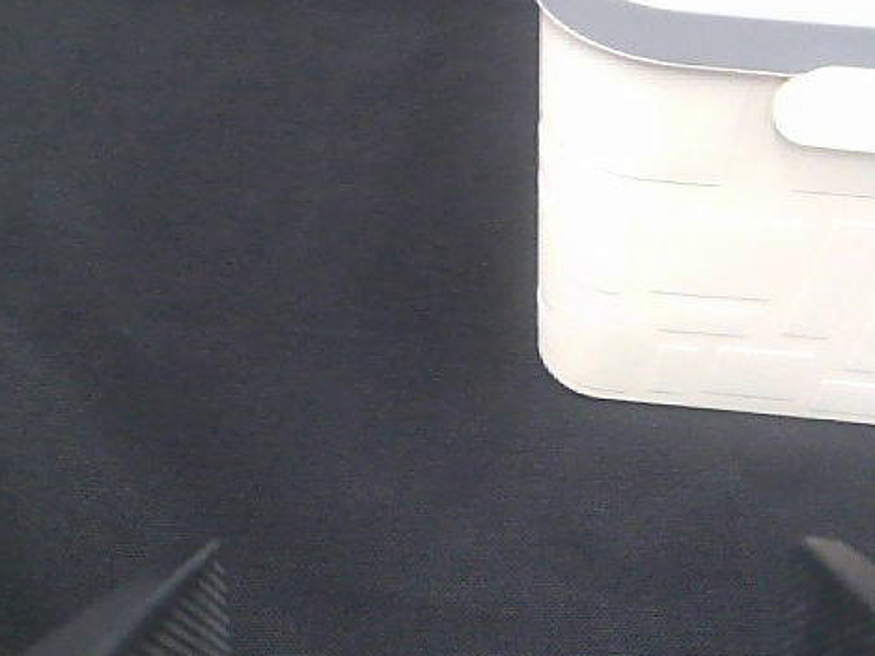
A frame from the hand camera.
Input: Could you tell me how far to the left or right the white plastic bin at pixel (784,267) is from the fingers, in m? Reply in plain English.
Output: Maybe 0.112m right.
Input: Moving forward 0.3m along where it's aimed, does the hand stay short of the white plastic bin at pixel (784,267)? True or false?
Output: False
